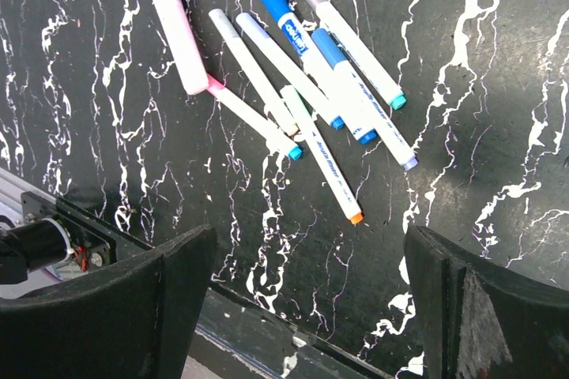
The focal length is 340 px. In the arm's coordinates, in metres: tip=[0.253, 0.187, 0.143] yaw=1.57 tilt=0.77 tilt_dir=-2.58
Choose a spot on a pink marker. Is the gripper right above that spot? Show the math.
Pink marker: pixel (282, 144)
Spot straight below the gripper: (392, 177)
Offset right in the picture ≈ -0.091 m
Offset up in the picture ≈ 0.022 m
Picture right, in the arm's axes = (cos(yaw), sin(yaw)) = (cos(1.57), sin(1.57)) = (0.001, 1.000)
Picture up, in the arm's axes = (-sin(yaw), cos(yaw)) = (-1.000, 0.001)
Move = offset right × picture right + offset up × picture up = -0.091 × (0.001, 1.000) + 0.022 × (-1.000, 0.001) = (-0.022, -0.091) m
Goal = tip + move = (0.253, 0.187) + (-0.022, -0.091) = (0.231, 0.096) m
Length of the move = √((-0.022)² + (-0.091)²) = 0.094 m
Lined up (within 0.02 m)? 0.094 ≥ 0.02, so no
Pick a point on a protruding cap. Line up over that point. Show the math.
Protruding cap: pixel (322, 39)
Spot straight below the gripper: (392, 177)
Offset right in the picture ≈ -0.053 m
Offset up in the picture ≈ 0.101 m
Picture right, in the arm's axes = (cos(yaw), sin(yaw)) = (cos(1.57), sin(1.57)) = (0.001, 1.000)
Picture up, in the arm's axes = (-sin(yaw), cos(yaw)) = (-1.000, 0.001)
Move = offset right × picture right + offset up × picture up = -0.053 × (0.001, 1.000) + 0.101 × (-1.000, 0.001) = (-0.101, -0.053) m
Goal = tip + move = (0.253, 0.187) + (-0.101, -0.053) = (0.152, 0.134) m
Length of the move = √((-0.101)² + (-0.053)²) = 0.114 m
Already lined up (within 0.02 m)? 0.114 ≥ 0.02, so no
